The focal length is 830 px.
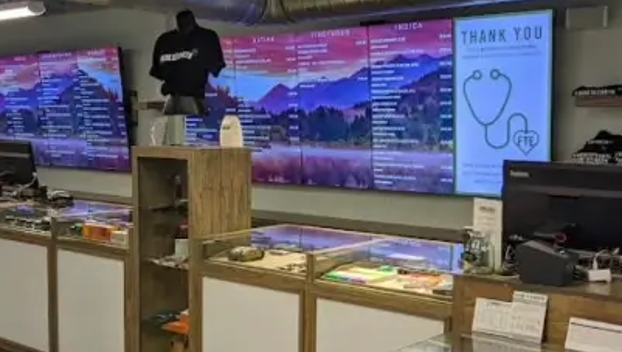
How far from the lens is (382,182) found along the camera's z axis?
670cm

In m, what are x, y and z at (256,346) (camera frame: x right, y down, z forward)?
(-0.29, 0.92, 4.46)

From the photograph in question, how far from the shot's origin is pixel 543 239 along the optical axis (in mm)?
3310

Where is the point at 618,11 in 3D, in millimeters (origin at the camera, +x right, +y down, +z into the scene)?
(2005, -1071, 5650)

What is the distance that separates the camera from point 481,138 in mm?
6117

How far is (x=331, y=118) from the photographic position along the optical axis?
22.7 ft

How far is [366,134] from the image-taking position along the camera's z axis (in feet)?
22.1

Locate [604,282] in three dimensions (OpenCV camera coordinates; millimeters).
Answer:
(1069, 393, 3095)

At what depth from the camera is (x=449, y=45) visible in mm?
6173

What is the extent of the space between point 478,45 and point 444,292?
2691 mm

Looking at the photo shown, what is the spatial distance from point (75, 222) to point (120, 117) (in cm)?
270

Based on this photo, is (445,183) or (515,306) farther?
(445,183)

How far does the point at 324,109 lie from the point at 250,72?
0.86 metres

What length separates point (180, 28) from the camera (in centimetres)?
590

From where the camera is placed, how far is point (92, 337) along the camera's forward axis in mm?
5385

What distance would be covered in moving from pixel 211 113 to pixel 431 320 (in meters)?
4.38

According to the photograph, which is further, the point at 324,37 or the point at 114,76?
the point at 114,76

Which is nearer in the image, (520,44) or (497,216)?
(497,216)

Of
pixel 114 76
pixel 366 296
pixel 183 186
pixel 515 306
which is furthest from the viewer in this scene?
pixel 114 76

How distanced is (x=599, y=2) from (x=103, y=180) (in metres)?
5.18

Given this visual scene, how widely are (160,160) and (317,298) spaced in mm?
1543

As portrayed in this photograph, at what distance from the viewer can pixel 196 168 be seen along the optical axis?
15.5 feet

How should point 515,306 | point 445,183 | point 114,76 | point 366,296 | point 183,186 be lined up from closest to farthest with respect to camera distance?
1. point 515,306
2. point 366,296
3. point 183,186
4. point 445,183
5. point 114,76
